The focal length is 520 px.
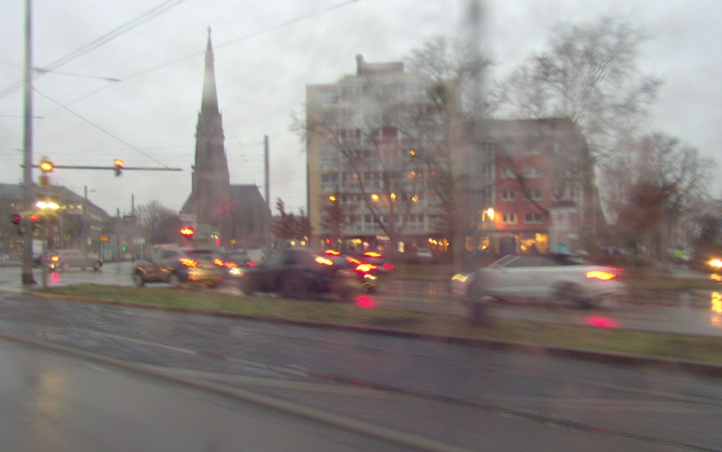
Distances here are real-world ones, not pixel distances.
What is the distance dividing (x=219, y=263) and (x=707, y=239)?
28.8 meters

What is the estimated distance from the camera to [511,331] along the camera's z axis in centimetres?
846

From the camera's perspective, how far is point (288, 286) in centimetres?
1451

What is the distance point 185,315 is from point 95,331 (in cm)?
233

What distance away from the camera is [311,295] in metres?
14.0

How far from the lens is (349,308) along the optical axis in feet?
40.2

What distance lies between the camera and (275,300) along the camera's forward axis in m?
13.9

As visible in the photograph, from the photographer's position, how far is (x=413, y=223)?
217 feet

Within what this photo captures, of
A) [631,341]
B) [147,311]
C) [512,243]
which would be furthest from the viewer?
[512,243]

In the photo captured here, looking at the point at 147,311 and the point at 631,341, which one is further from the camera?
the point at 147,311

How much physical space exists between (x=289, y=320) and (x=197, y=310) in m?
2.99

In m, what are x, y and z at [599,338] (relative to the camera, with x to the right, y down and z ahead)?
(3.49, 1.60, 7.62)

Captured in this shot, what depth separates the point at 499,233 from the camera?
5808 centimetres

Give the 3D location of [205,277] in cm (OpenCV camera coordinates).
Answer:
(-564, 182, 1856)

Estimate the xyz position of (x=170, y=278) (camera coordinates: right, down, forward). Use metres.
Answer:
(-7.05, 1.89, 18.88)

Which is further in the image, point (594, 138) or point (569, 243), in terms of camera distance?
point (594, 138)

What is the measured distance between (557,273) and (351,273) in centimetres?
540

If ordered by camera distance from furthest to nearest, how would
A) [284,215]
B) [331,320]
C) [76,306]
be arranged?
[284,215] > [76,306] > [331,320]

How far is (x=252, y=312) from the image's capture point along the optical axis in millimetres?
11133

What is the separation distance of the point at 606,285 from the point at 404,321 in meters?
5.91

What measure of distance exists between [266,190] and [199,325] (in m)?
31.0

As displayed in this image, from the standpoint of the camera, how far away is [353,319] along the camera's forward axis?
10067mm

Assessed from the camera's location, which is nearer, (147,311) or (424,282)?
(147,311)
